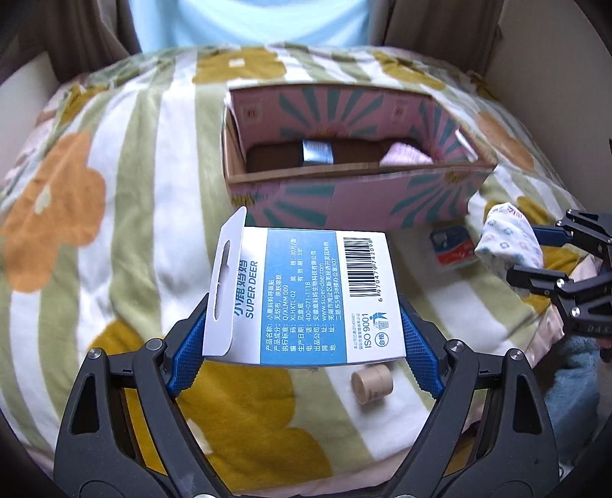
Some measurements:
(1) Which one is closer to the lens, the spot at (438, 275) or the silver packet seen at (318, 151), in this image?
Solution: spot at (438, 275)
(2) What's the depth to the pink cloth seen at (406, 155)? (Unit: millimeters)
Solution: 297
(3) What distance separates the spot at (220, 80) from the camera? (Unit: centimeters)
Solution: 40.4
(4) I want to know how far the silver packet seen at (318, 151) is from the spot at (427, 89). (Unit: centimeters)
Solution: 51.6
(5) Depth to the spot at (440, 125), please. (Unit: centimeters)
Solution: 30.6
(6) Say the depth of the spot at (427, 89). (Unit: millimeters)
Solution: 532
